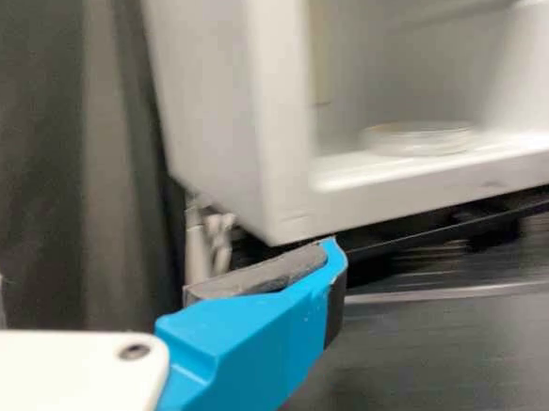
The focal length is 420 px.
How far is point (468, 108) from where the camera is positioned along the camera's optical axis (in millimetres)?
461

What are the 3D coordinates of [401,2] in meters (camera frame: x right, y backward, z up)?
(0.159, -0.529, 0.254)

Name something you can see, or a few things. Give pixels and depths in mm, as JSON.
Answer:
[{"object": "dish", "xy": [420, 137], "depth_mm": 344}]

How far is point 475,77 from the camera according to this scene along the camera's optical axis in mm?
446

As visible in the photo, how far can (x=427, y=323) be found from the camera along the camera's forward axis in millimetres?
231

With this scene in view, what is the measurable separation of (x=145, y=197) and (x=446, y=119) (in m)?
0.598

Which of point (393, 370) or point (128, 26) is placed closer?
point (393, 370)

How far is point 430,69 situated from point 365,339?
39.2cm

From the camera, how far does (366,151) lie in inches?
14.67

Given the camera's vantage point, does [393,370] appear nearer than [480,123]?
Yes

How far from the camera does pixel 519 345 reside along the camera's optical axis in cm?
20.9

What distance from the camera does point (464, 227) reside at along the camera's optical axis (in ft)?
1.013

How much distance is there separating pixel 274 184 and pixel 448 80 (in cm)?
33.3

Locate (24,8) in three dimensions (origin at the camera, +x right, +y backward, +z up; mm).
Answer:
(-433, -728, 340)

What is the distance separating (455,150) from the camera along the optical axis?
346 mm

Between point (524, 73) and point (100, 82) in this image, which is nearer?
point (524, 73)

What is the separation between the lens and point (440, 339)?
218 millimetres

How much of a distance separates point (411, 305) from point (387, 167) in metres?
0.103
